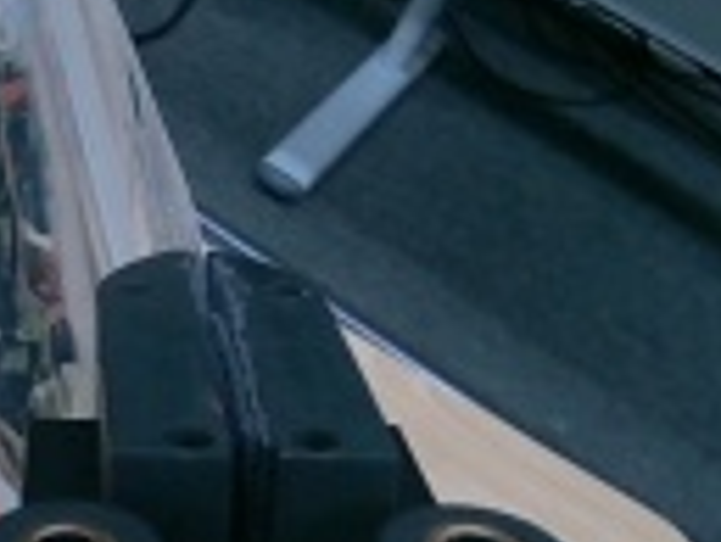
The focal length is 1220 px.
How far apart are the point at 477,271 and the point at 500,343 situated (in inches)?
4.36

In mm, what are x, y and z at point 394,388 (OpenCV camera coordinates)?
(12, 52, 550)

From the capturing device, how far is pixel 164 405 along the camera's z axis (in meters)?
0.086

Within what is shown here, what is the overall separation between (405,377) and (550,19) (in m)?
1.520

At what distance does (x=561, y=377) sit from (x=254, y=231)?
393 mm

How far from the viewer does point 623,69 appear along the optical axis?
197.3cm

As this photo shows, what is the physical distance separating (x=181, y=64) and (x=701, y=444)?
78.6 cm

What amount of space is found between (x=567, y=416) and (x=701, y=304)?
1.033ft

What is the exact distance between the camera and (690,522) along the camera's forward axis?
4.644ft

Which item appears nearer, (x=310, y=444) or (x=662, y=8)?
(x=310, y=444)

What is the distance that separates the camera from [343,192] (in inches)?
61.41

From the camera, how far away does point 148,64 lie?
158.4cm

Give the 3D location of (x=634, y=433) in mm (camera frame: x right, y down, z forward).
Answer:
(300, 186, 1472)

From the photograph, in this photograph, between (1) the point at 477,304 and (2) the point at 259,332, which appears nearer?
(2) the point at 259,332

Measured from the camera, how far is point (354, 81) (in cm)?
167.5

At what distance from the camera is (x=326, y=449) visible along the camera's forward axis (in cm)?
8.4

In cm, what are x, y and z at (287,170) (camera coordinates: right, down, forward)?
(-9.4, -12.3, 151.3)

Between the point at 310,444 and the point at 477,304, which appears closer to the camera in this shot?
the point at 310,444

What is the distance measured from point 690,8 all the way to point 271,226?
567 mm

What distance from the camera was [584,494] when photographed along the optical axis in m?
0.550

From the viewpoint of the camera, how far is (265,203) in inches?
58.80
